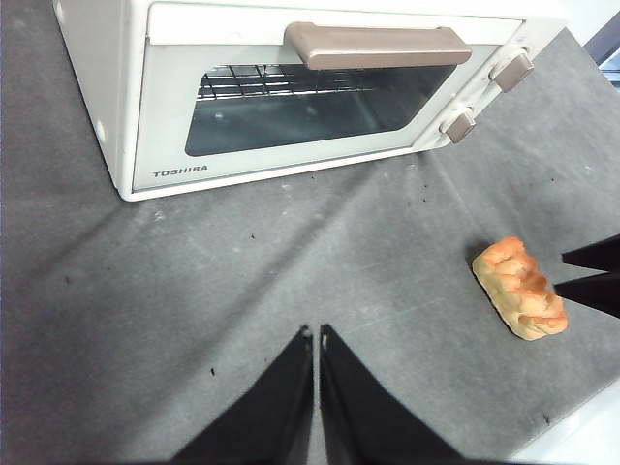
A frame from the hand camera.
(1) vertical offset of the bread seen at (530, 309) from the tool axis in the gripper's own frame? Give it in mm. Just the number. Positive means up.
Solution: -147
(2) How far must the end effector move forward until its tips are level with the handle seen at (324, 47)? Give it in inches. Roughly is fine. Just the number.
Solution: 6
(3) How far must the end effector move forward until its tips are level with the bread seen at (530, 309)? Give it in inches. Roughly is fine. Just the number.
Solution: 10
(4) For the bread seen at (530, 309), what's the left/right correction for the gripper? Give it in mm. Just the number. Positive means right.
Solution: +206
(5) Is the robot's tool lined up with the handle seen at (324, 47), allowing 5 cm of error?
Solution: no
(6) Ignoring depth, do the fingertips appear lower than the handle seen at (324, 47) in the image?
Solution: yes
